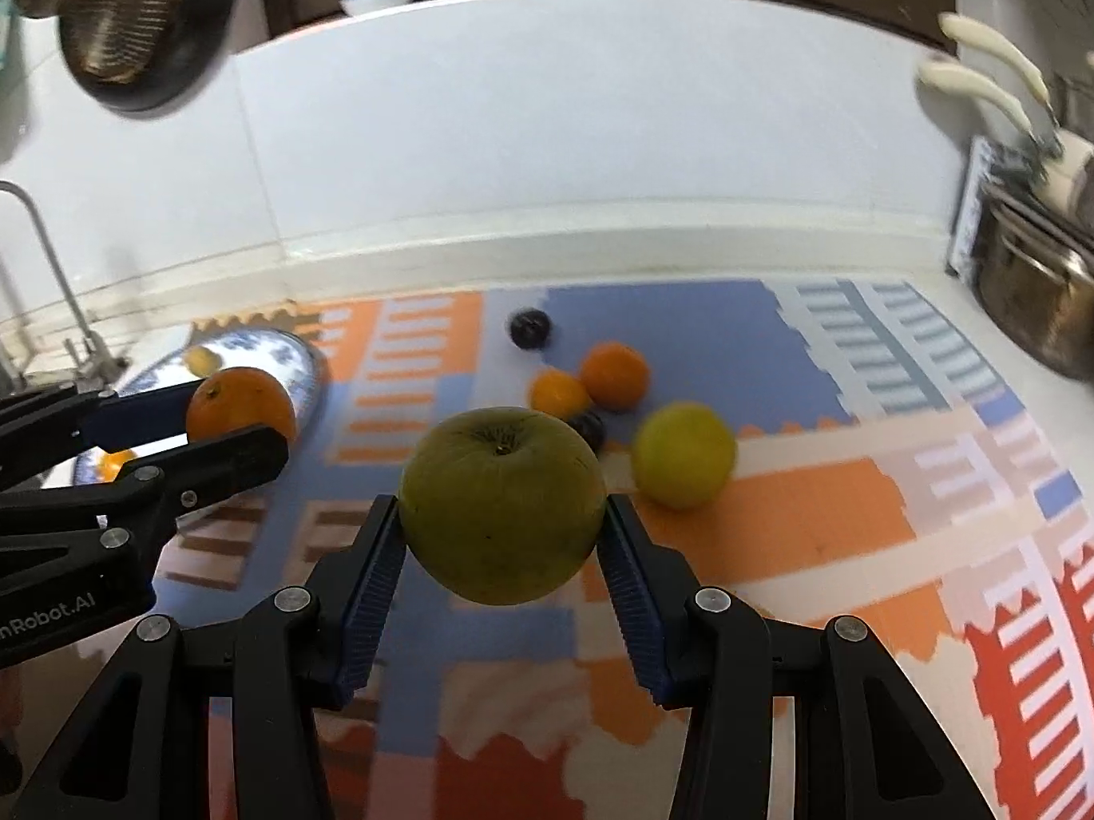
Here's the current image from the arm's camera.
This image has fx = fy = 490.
required jaw opening for the green fruit near (x=500, y=492) (millimetres): 45
the green fruit near (x=500, y=492) depth value (millimetres): 98
